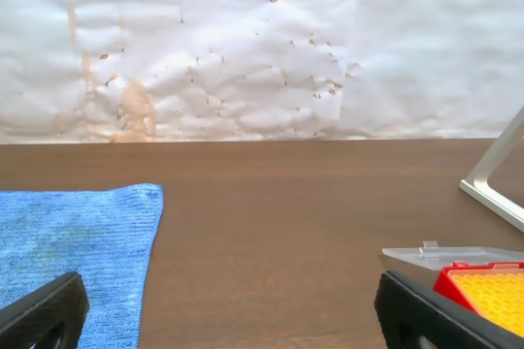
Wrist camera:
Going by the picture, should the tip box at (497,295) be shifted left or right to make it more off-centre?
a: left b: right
b: right
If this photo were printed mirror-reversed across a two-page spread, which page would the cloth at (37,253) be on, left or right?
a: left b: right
b: right
